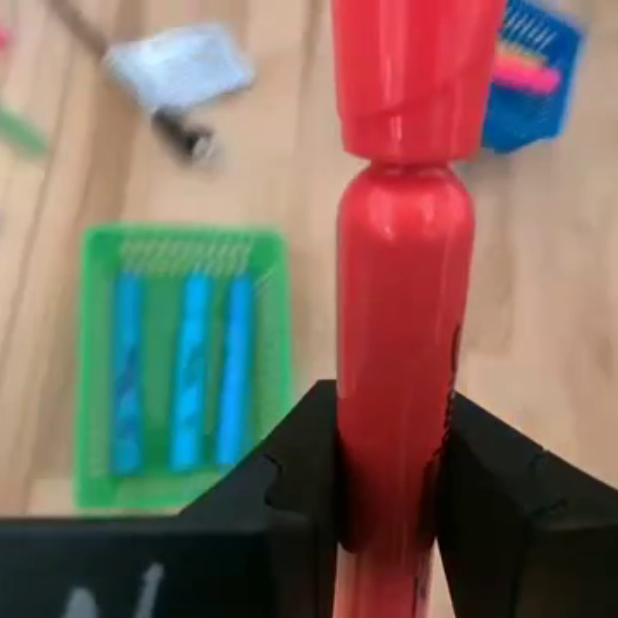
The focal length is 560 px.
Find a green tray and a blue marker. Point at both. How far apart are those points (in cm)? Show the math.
Green tray: at (160, 251), depth: about 32.9 cm
Blue marker: at (189, 388), depth: about 33.6 cm
Difference in the image plane: about 8.4 cm
Depth difference = 33.6 - 32.9 = 0.7 cm
Total distance = sqrt(difference in the image plane^2 + depth difference^2) = sqrt(8.4^2 + 0.7^2) = 8.4 cm
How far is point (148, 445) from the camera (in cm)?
33.3
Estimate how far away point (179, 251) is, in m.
0.332
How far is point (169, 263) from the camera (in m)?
0.342
